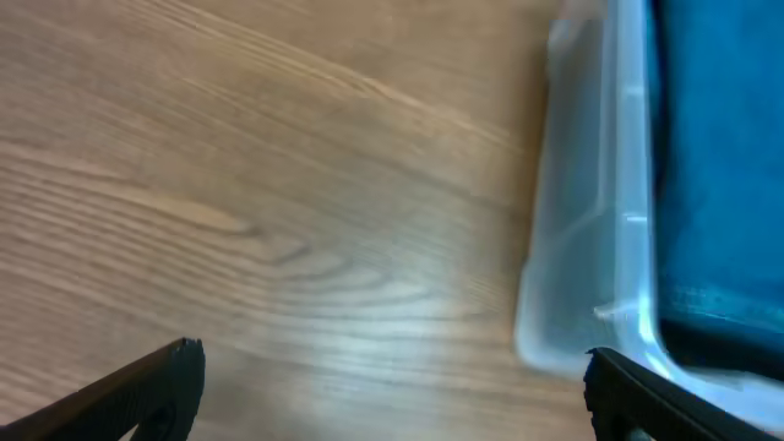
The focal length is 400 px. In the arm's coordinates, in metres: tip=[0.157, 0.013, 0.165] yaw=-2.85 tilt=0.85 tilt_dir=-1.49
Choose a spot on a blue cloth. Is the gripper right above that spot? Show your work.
Blue cloth: at (719, 203)
Where the gripper would land: (330, 368)
Error right in the picture: about 0.193 m
Error up in the picture: about 0.084 m
Picture right, in the arm's axes = (cos(yaw), sin(yaw)) = (cos(-2.85), sin(-2.85)) = (-0.958, -0.287)
Picture up, in the arm's axes = (-sin(yaw), cos(yaw)) = (0.287, -0.958)
Move = error right * picture right + error up * picture up = 0.193 * (-0.958, -0.287) + 0.084 * (0.287, -0.958) = (-0.161, -0.136) m
New position = tip + move = (0.157, 0.013) + (-0.161, -0.136) = (-0.004, -0.123) m
Distance to move = sqrt((-0.161)^2 + (-0.136)^2) = 0.211 m
Lined up (within 0.02 m)? 0.211 >= 0.02, so no
